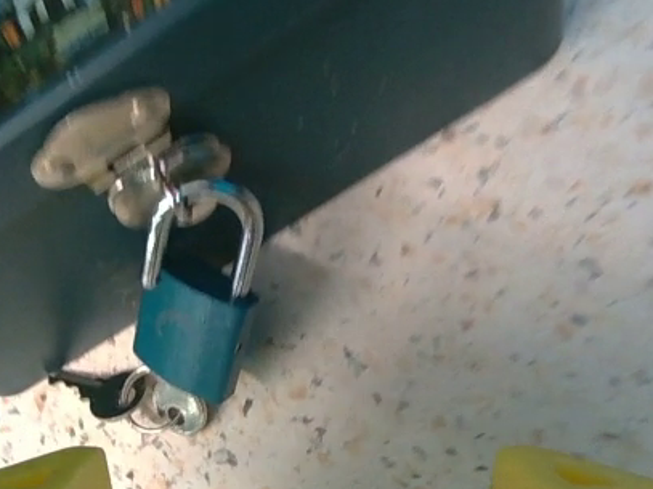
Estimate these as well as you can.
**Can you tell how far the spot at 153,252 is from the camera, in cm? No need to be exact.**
I'd estimate 11 centimeters.

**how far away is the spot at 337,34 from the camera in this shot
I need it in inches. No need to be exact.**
Around 4 inches.

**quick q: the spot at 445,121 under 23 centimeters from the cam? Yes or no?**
Yes.

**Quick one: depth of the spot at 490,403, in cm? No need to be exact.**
Roughly 12 centimeters from the viewpoint.

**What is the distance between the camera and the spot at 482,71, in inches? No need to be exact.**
Roughly 5 inches from the viewpoint.

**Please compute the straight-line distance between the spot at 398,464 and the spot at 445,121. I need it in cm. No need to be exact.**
It's about 7 centimeters.

